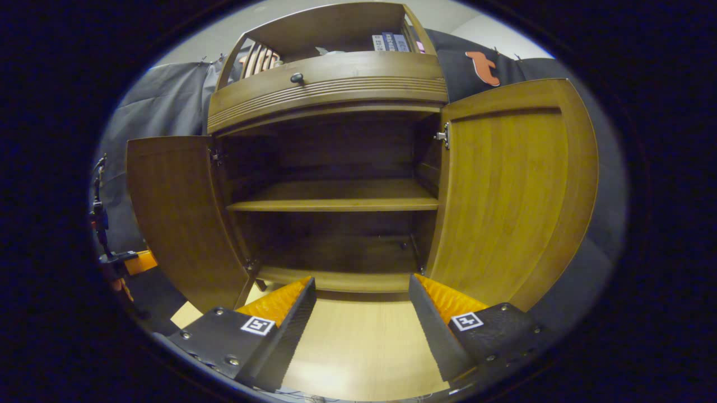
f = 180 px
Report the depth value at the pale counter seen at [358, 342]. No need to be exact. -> 0.34m
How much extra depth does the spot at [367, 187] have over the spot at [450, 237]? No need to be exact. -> 0.19m
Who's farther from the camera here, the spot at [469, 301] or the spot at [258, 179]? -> The spot at [258, 179]
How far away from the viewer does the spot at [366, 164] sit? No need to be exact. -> 0.56m
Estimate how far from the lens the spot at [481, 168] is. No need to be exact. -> 0.18m
